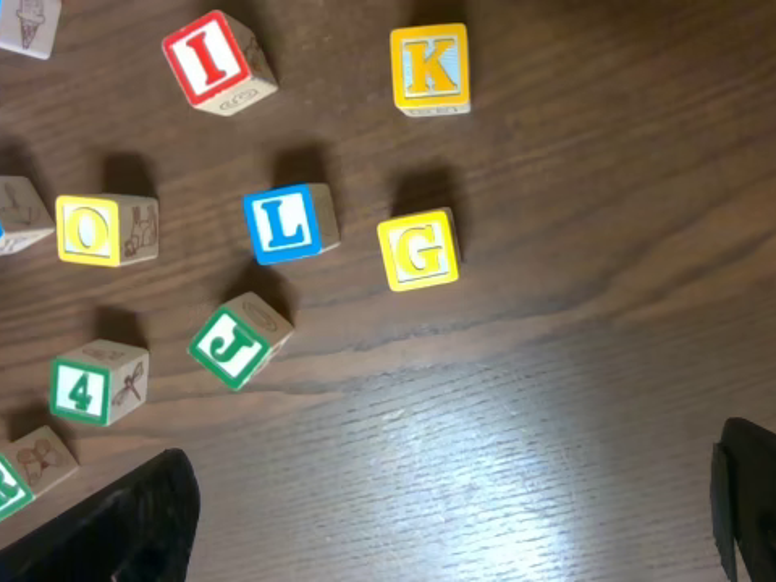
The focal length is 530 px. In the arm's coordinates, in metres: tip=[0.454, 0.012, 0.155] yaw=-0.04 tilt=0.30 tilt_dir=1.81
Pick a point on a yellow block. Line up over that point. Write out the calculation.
Yellow block: pixel (417, 235)
Where the gripper would land: (469, 313)
Offset right in the image: about -0.022 m
Offset up in the image: about 0.039 m
Image right, in the arm's axes = (cos(yaw), sin(yaw)) = (cos(-0.04), sin(-0.04)) = (0.999, -0.040)
Image up, in the arm's axes = (-sin(yaw), cos(yaw)) = (0.040, 0.999)
Move = offset right * image right + offset up * image up = -0.022 * (0.999, -0.040) + 0.039 * (0.040, 0.999) = (-0.020, 0.040) m
New position = tip + move = (0.454, 0.012) + (-0.020, 0.040) = (0.434, 0.052) m
Distance to move = sqrt((-0.020)^2 + 0.040^2) = 0.045 m
Lined up before moving (within 0.02 m)? 0.045 >= 0.02, so no
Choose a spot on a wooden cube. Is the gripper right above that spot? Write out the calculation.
Wooden cube: pixel (212, 50)
Where the gripper would land: (469, 313)
Offset right in the image: about -0.105 m
Offset up in the image: about 0.113 m
Image right, in the arm's axes = (cos(yaw), sin(yaw)) = (cos(-0.04), sin(-0.04)) = (0.999, -0.040)
Image up, in the arm's axes = (-sin(yaw), cos(yaw)) = (0.040, 0.999)
Move = offset right * image right + offset up * image up = -0.105 * (0.999, -0.040) + 0.113 * (0.040, 0.999) = (-0.100, 0.117) m
New position = tip + move = (0.454, 0.012) + (-0.100, 0.117) = (0.354, 0.129) m
Distance to move = sqrt((-0.100)^2 + 0.117^2) = 0.154 m
Lined up (within 0.02 m)? 0.154 >= 0.02, so no
